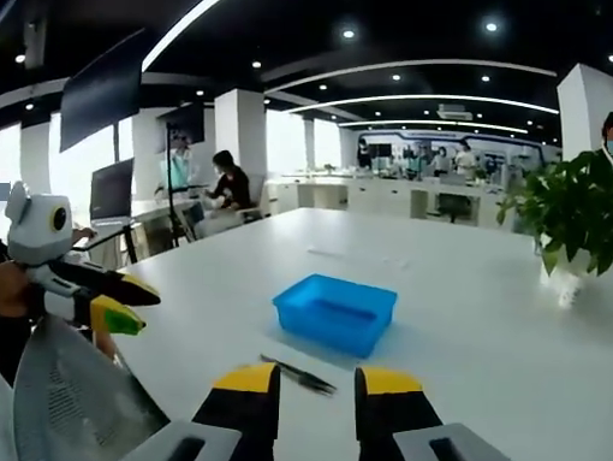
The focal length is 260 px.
What's the 3D distance the spot at pixel column 440, row 100 to the tweezers near column 298, row 376? Round it.
Answer: 6.2 m
Quick one: depth of the tweezers near column 298, row 376? Round it.
Answer: 0.3 m
Tell me how far into the scene the spot at pixel column 418, row 188 sits, measured from the camera. Round it.
Answer: 2.7 m
How much distance separates the camera from the spot at pixel column 378, row 46? Round it.
Answer: 2.7 m
What's the camera depth reading for the spot at pixel column 194, row 124? Round it.
Answer: 1.8 m
How far is the spot at pixel column 465, row 193 from the spot at pixel column 320, row 190? Round it.
Answer: 1.9 m
